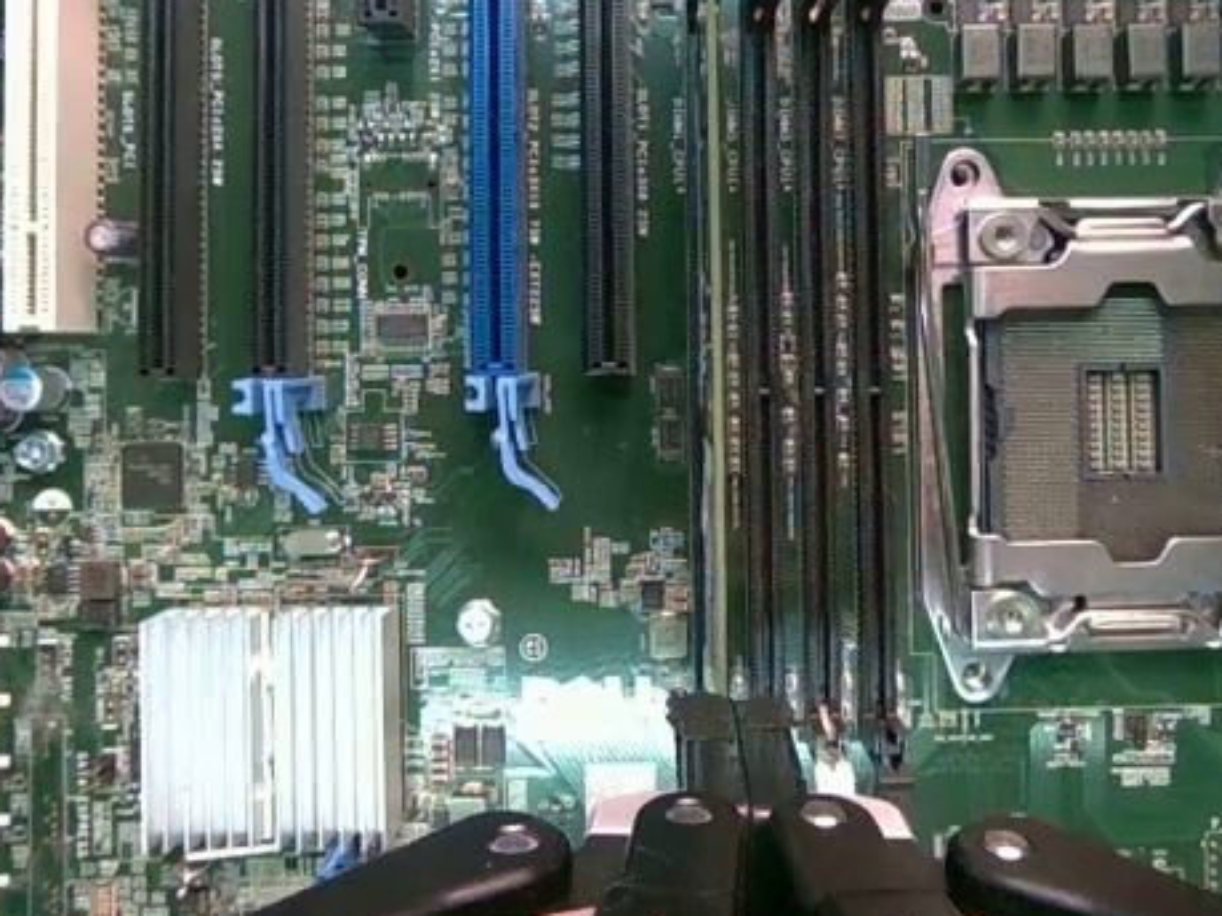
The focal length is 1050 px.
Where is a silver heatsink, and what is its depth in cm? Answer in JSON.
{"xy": [270, 725], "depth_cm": 18.8}
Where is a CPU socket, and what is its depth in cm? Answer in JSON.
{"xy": [1124, 395], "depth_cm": 19.8}
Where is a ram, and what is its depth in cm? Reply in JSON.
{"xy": [714, 315], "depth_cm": 19.5}
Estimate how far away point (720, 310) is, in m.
0.20
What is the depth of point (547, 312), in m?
0.20
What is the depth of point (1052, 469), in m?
0.20
